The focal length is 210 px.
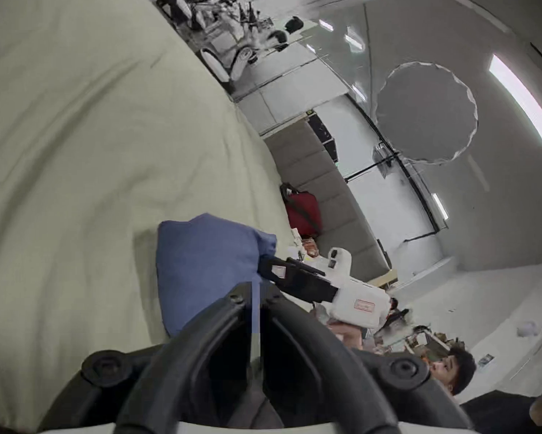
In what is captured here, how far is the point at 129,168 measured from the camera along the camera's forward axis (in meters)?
0.20

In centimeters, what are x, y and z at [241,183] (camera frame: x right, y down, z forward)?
(-8.3, -9.4, 56.5)

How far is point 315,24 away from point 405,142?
3065mm

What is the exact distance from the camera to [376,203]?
6.39 meters

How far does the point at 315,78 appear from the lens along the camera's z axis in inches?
107.42

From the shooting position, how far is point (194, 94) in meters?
0.50

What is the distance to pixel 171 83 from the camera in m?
0.38

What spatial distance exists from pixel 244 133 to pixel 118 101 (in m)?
0.77

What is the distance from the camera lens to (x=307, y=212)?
3.305ft

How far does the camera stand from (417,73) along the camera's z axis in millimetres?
1064

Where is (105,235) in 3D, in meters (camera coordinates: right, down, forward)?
(-0.143, 0.020, 0.142)

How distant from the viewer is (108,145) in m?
0.17

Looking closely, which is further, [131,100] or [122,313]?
[131,100]

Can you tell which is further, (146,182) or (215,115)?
(215,115)

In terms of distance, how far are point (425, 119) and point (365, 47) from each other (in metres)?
7.42

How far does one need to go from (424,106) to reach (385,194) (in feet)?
19.19

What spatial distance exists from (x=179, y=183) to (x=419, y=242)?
767.9 centimetres

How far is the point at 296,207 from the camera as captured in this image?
3.332 ft

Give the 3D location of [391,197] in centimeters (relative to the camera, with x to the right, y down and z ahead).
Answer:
(403.6, -55.0, 618.6)

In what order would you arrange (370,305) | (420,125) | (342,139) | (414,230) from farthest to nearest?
1. (342,139)
2. (414,230)
3. (420,125)
4. (370,305)

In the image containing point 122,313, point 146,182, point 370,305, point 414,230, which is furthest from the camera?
point 414,230

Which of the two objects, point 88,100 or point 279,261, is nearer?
point 88,100

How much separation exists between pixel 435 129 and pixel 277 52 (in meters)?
3.52
